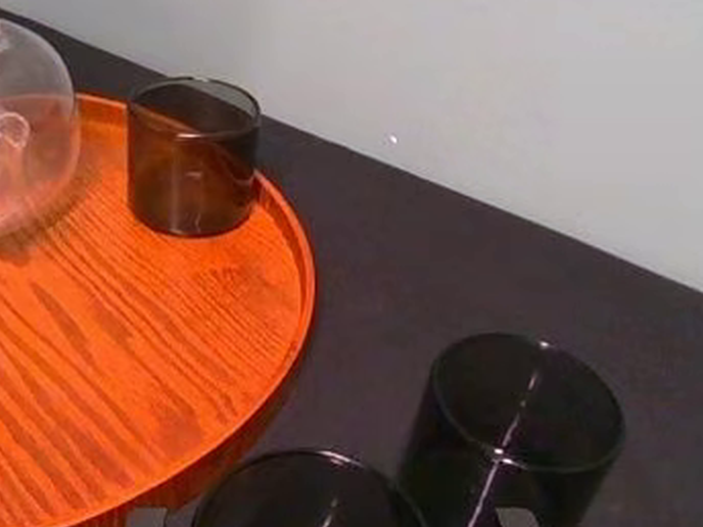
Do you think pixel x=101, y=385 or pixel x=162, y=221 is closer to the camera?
Pixel x=101, y=385

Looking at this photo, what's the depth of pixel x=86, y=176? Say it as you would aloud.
Seventeen inches

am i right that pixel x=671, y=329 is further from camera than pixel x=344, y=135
No

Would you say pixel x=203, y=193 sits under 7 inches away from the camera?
No

